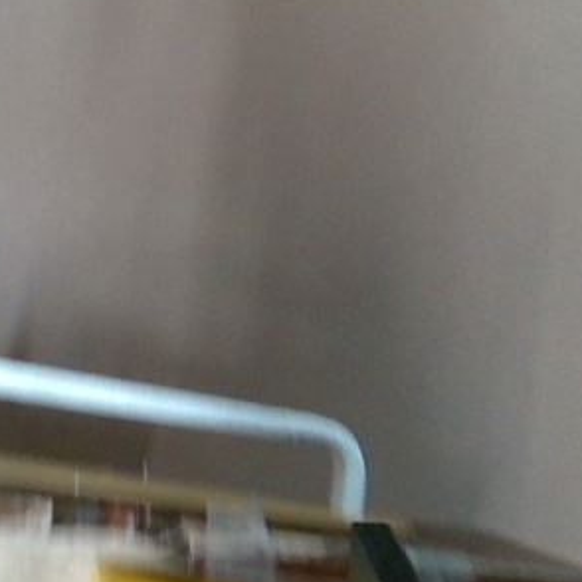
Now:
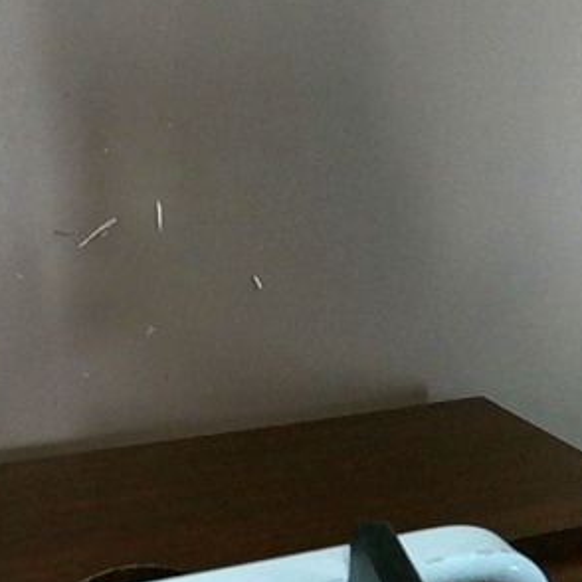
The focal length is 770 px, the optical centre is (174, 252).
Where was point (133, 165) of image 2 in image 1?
[135, 432]
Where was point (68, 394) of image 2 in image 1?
out of view
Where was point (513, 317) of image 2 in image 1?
out of view
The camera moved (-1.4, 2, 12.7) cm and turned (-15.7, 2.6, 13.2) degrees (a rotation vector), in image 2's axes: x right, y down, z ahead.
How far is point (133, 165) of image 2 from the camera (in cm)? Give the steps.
Match in image 1: (135, 432)
Lens distortion: small
Without the rotation = (135, 432) rotated by (15.7, -2.6, -13.2) degrees = (119, 228)
Disparity in y = 228 - 165 = 63 px
Pixels from centre = 228 - 252 = -24 px
Depth = (focal length * move down - pixels from centre * move ahead) / disparity = (770 * 2 - (-24) * 12.7) / 63 = (1540 - (-304.8)) / 63 = 1844.8 / 63 = 29.3 cm
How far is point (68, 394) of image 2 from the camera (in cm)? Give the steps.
Match in image 1: out of view, so can't triangulate
Depth by eye ≈ 28.8 cm
